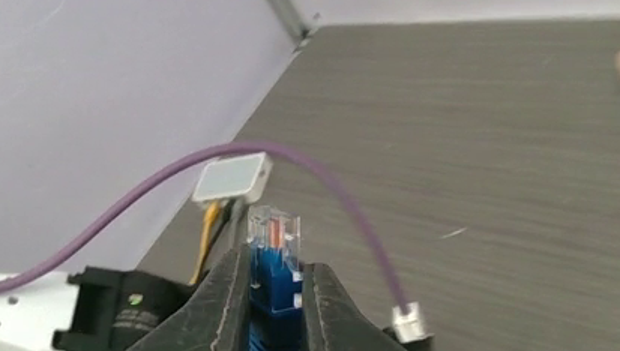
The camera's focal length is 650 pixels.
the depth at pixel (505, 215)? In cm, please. Pixel (505, 215) sits about 65.1 cm away.
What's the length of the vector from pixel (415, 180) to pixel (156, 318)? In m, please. Around 0.416 m, point to point.
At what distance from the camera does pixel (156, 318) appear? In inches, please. I'd say 15.6 in.
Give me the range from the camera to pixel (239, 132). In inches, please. Its depth is about 38.7 in.
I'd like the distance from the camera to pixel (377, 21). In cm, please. Depth: 102.2 cm.
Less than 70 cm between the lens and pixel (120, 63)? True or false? False
